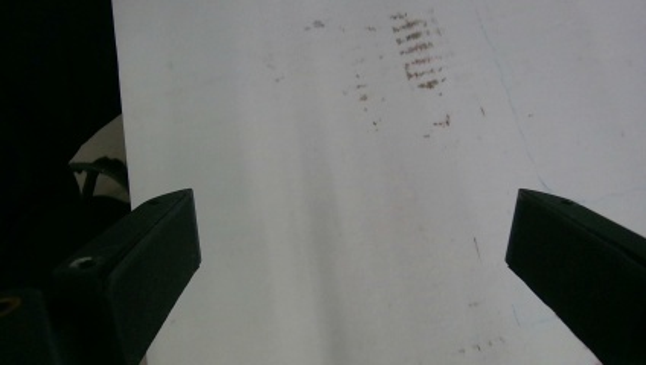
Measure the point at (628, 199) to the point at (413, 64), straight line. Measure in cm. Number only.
19.4
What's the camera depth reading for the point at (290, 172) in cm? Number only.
24.6
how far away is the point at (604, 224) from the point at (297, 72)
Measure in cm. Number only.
22.9
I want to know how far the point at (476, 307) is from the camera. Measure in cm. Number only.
23.0
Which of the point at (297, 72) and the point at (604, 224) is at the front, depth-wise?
point at (604, 224)
